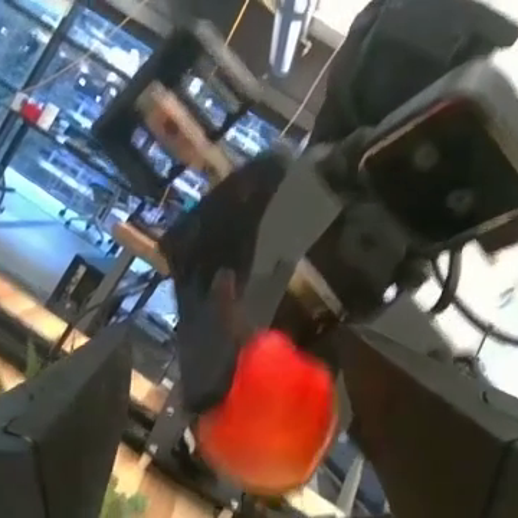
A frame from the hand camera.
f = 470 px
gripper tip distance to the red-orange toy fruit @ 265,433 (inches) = 1
